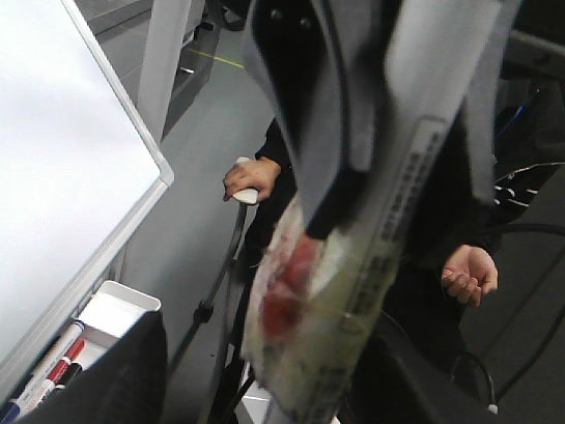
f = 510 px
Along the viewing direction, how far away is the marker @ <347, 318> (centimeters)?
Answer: around 9 centimeters
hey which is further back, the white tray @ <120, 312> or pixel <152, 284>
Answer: pixel <152, 284>
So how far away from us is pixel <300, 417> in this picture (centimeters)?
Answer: around 10 centimeters
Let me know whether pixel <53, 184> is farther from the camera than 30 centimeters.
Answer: yep
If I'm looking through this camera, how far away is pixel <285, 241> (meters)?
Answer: around 0.10 meters
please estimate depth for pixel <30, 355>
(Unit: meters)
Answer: around 0.37 meters
